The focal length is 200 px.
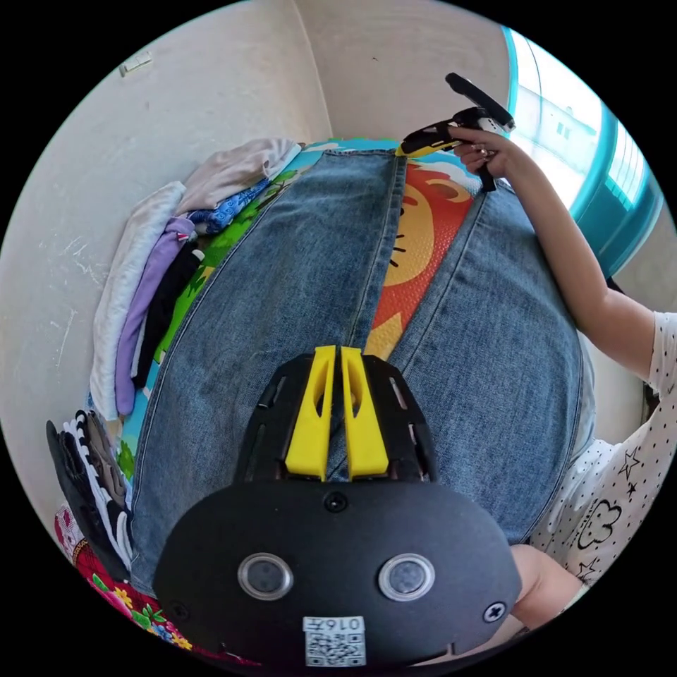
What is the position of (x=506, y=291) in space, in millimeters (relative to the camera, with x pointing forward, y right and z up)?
(204, 219, 72)

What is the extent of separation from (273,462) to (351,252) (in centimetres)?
27.5

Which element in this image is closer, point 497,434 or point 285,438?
point 285,438

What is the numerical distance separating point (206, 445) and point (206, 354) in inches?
5.33

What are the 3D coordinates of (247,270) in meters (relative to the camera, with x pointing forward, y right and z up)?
(0.304, -0.160, 0.128)

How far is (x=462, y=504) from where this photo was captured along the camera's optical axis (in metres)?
0.04

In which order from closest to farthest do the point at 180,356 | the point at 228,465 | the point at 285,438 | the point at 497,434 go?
the point at 285,438
the point at 497,434
the point at 228,465
the point at 180,356

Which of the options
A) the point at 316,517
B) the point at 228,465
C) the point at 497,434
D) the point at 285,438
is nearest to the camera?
the point at 316,517

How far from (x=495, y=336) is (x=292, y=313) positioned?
0.25 metres

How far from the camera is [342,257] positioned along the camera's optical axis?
0.27 meters

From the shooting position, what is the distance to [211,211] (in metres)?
0.33

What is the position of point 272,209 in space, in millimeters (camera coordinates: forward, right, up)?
(349, -145, 286)

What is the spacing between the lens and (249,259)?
0.31 m

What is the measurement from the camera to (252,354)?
247 millimetres

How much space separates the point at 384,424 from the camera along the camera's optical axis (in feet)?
0.24

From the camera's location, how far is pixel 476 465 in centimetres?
16.0

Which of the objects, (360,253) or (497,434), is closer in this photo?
(497,434)

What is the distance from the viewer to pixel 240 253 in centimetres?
32.6

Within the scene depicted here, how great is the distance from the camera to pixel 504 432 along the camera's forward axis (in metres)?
0.16

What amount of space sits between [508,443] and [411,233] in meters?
0.31

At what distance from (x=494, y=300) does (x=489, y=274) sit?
39 millimetres

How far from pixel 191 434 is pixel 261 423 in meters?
0.27
